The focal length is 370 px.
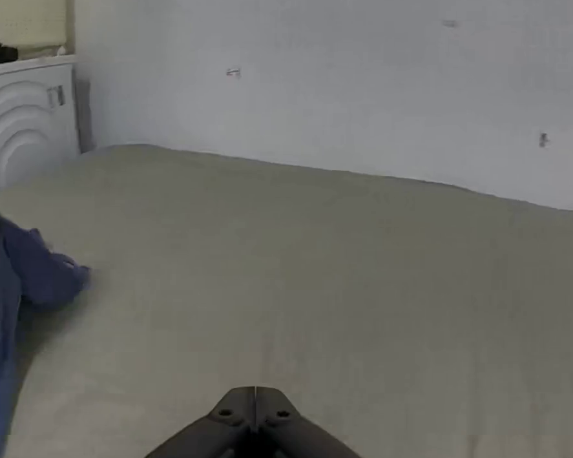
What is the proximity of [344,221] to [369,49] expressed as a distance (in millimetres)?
572

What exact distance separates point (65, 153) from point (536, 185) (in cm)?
157.5

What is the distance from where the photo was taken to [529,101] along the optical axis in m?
0.884

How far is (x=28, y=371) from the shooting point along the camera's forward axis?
0.997 ft

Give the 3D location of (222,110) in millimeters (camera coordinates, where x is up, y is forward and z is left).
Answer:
(386, 1145, 205)

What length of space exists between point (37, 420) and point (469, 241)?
72.3 cm

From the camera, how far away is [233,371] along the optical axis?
0.351m

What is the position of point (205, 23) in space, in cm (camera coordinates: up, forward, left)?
(65.9, 104.0, 25.2)

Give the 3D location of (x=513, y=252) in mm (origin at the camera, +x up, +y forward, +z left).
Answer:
(-44, 628, -441)

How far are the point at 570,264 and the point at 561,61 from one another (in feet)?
2.094

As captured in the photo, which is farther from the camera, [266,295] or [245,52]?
[245,52]

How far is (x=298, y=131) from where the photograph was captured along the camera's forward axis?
1110 mm

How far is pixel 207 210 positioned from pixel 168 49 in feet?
2.382

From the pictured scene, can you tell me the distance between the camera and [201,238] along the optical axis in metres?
0.607

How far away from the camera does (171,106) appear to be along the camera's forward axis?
1.185m

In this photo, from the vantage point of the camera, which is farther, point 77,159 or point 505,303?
point 77,159

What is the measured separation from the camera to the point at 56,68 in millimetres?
1005

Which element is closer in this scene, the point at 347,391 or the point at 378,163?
the point at 347,391

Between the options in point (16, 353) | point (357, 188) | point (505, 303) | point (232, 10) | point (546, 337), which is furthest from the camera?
point (232, 10)

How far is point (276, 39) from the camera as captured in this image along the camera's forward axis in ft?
3.316

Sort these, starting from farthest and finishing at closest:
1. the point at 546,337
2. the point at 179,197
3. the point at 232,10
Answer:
1. the point at 232,10
2. the point at 179,197
3. the point at 546,337

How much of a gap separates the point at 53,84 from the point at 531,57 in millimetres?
1496

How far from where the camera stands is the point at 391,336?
41.2cm
